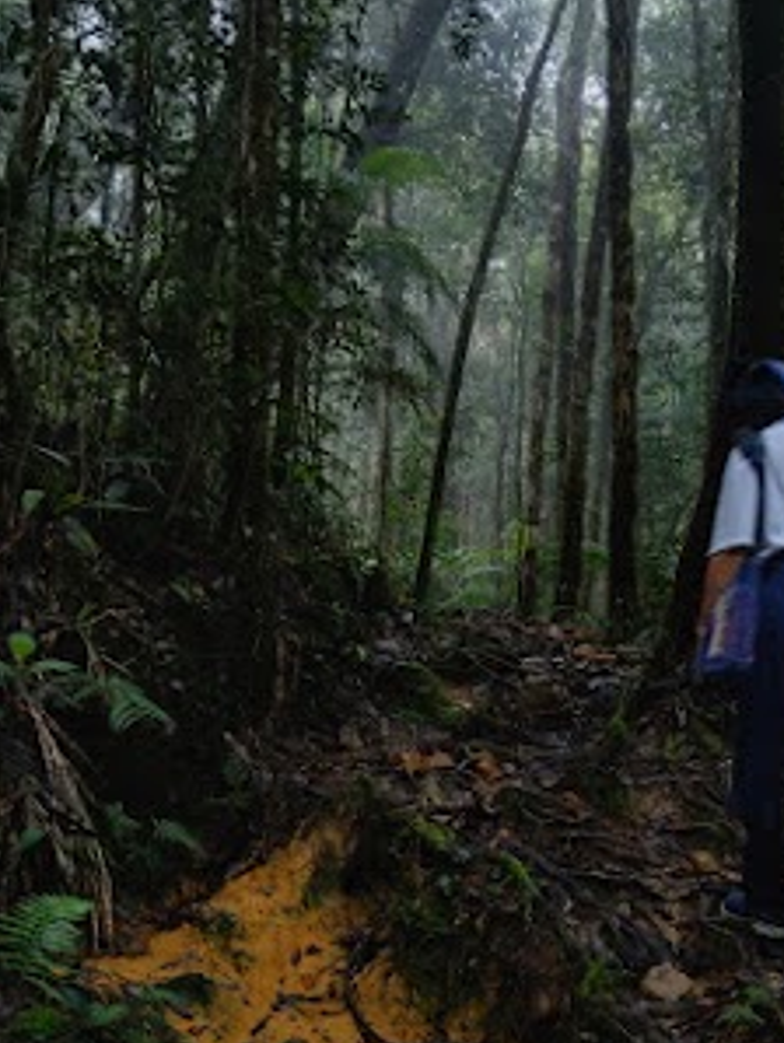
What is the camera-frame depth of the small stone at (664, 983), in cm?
409.6
